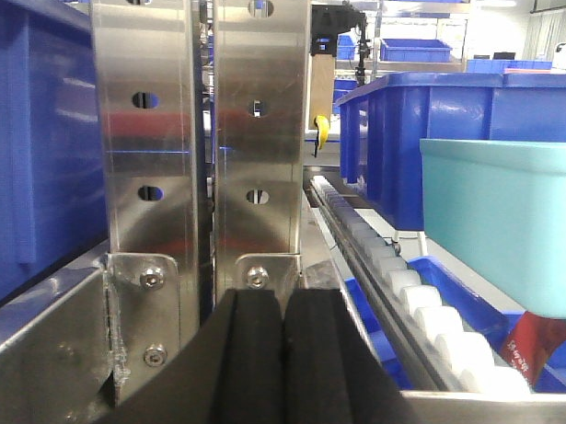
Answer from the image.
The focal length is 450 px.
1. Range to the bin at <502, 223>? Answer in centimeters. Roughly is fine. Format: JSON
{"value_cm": 30}
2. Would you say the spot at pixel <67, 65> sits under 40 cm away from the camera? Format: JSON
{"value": true}
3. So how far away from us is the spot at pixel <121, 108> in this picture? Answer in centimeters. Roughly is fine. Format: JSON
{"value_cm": 23}
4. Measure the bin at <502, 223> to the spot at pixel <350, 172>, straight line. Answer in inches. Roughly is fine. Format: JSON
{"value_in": 18}
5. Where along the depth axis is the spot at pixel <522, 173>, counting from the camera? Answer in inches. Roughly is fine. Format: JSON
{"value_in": 11}
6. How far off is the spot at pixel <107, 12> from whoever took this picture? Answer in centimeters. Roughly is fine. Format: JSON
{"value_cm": 21}
